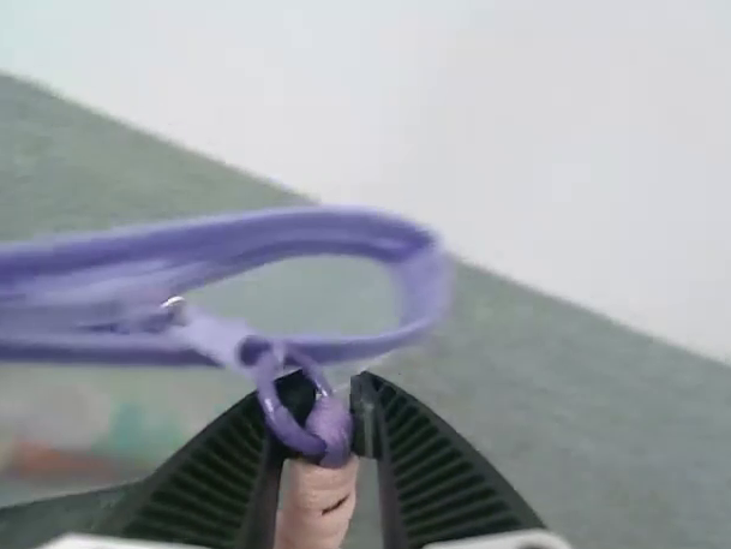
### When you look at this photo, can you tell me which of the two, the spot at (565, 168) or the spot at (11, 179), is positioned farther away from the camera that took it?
the spot at (565, 168)

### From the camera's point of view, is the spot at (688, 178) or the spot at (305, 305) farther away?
the spot at (688, 178)

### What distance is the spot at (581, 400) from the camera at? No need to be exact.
449 millimeters

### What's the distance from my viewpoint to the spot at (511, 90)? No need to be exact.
448 millimeters

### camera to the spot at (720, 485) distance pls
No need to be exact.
435 millimeters

